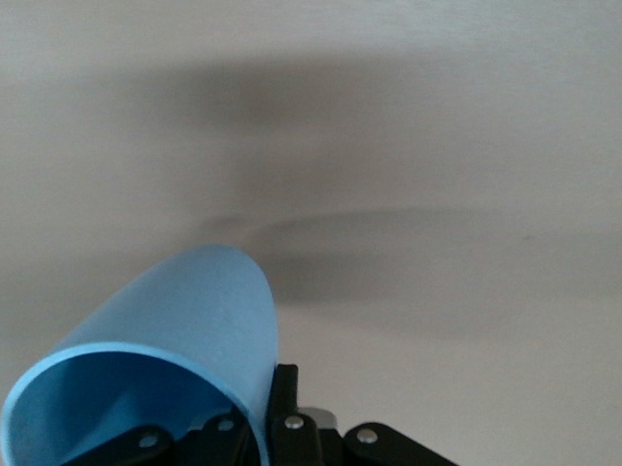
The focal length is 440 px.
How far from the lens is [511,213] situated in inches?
8.15

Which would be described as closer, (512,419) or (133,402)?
(133,402)

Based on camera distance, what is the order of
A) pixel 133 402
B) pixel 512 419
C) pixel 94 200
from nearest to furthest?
pixel 133 402, pixel 94 200, pixel 512 419

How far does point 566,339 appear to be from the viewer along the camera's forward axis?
231mm

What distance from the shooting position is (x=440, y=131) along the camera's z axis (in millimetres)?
195

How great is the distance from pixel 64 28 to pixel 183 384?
0.164 metres

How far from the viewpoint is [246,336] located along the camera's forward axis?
0.134 m

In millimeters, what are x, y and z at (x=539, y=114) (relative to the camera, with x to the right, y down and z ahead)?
(98, -51, 189)

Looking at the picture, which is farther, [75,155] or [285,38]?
[75,155]

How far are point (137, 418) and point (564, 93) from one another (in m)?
0.217

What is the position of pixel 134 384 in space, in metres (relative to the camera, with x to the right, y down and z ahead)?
(-0.070, 0.060, 0.172)

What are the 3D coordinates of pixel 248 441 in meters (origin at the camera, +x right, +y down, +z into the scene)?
(-0.017, 0.056, 0.117)

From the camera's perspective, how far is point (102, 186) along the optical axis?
8.51 inches

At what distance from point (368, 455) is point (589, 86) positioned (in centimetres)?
17.2

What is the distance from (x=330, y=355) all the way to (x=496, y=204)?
4.64 inches

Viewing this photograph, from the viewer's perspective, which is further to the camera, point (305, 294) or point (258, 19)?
point (305, 294)

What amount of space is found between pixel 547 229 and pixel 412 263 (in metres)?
0.064

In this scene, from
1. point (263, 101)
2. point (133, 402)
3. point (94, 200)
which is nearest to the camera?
point (133, 402)

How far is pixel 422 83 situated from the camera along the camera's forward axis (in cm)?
18.8

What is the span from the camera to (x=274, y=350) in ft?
0.519

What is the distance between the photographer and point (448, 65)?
7.25 inches

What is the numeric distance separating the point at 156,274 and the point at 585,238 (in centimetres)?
19.2

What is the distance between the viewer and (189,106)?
19.8cm
